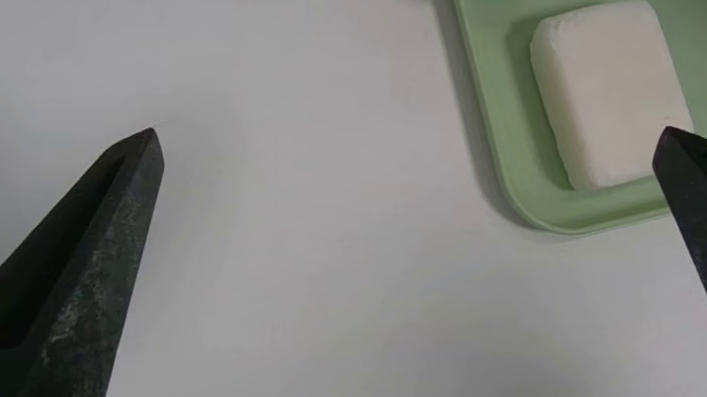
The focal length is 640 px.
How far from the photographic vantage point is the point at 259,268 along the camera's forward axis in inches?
11.68

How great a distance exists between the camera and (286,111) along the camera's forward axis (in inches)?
12.00

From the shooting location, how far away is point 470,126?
12.43 inches

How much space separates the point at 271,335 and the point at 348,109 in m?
0.112

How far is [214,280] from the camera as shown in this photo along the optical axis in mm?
293

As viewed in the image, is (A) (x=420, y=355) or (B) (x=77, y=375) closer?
(B) (x=77, y=375)

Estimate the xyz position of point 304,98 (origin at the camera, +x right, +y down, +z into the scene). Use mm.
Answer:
(-24, -49, 306)

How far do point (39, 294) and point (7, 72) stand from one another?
252mm

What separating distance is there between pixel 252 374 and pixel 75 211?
0.697ft

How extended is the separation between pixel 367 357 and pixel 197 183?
0.370 feet

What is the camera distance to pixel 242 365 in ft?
0.956

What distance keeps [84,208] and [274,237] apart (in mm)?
205

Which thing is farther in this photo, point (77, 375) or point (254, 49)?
point (254, 49)

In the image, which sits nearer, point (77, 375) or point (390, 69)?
point (77, 375)

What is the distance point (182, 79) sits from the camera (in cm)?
30.0

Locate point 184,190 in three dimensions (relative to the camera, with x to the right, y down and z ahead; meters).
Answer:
(-0.078, -0.004, 0.295)

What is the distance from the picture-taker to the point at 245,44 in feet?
1.002

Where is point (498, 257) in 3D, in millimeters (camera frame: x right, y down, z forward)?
(70, 28, 311)

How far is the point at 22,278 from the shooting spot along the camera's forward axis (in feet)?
0.268

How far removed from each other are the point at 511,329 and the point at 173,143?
0.183 metres

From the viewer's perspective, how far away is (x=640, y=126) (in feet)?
0.965
